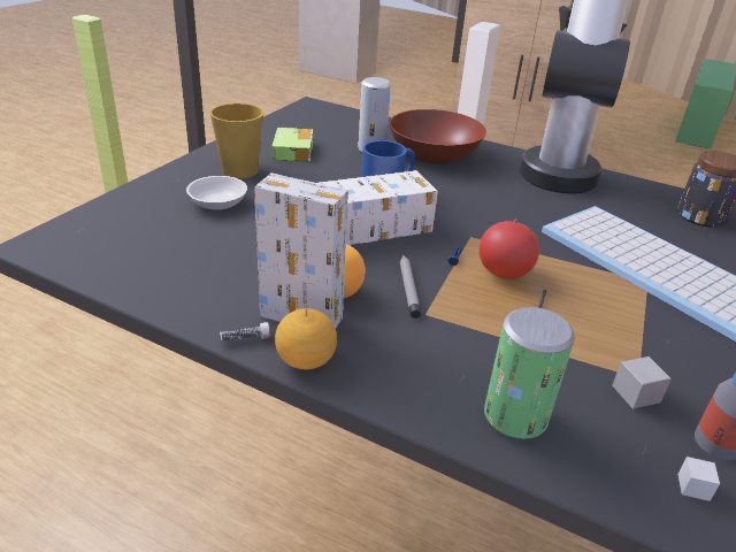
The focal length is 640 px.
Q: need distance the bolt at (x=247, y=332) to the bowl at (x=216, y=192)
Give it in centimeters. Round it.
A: 37 cm
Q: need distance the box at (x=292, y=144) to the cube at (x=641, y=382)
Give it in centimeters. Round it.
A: 74 cm
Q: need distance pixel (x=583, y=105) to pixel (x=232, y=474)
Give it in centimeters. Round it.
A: 102 cm
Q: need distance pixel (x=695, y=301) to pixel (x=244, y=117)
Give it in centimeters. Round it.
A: 76 cm
